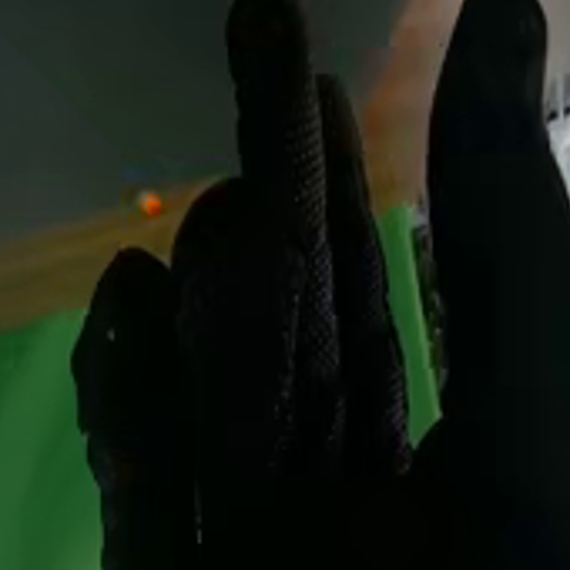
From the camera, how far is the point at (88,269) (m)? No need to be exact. It's roughly 0.32 metres from the lens.
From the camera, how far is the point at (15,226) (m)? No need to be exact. It's roughly 0.25 metres from the lens.
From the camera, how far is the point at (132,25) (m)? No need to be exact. It's roughly 0.17 metres from the lens.
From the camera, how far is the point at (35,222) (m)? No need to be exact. It's roughly 0.25 metres from the lens.
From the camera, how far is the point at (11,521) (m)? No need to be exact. It's roughly 0.36 metres from the lens.
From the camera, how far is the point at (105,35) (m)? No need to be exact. It's roughly 0.17 metres from the lens.
